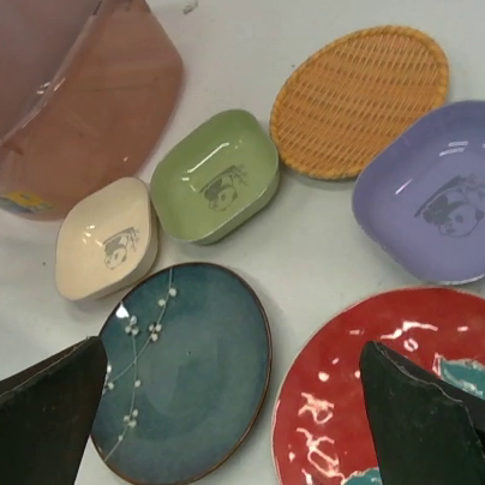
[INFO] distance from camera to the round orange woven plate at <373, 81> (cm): 46.1
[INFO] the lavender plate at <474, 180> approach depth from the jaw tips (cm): 23.8
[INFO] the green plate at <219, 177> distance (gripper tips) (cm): 41.3
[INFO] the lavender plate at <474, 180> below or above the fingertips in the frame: above
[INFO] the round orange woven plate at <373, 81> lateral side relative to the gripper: right
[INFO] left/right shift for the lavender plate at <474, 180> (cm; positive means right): 18.9
